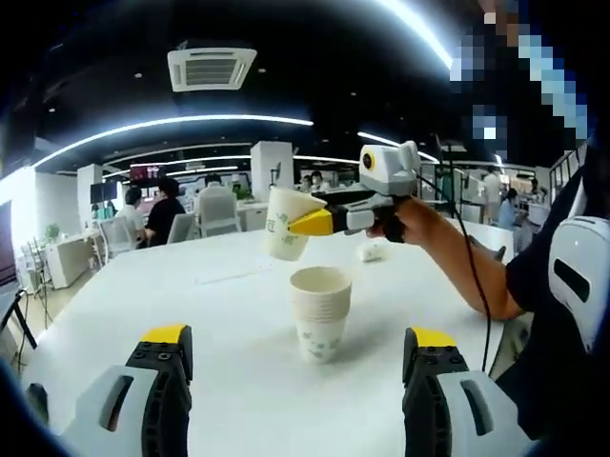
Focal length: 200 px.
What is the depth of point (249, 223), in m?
2.955
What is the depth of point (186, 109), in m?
2.655
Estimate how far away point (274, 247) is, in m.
0.248
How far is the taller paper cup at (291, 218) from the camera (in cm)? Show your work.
Real size ≈ 8.5 cm
Edge pixels: (281, 259), (299, 192)
Size in the image = √((299 − 281)² + (259 − 192)²) = 69 px
Depth = focal length × real size / size in the image = 200 × 8.5 / 69 = 24.6 cm
